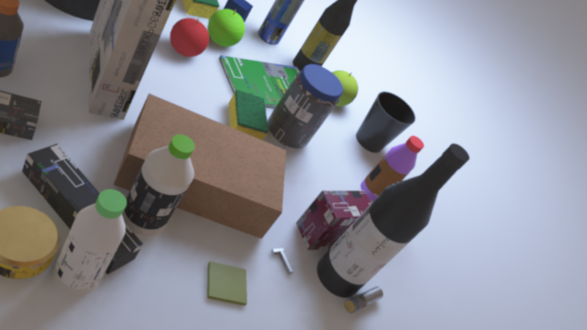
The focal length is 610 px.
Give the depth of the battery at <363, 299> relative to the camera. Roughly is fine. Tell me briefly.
About 93 cm from the camera.

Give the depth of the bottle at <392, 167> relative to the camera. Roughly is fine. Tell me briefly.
About 108 cm from the camera.

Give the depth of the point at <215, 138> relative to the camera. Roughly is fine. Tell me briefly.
About 93 cm from the camera.

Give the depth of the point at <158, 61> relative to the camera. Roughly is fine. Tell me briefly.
About 110 cm from the camera.

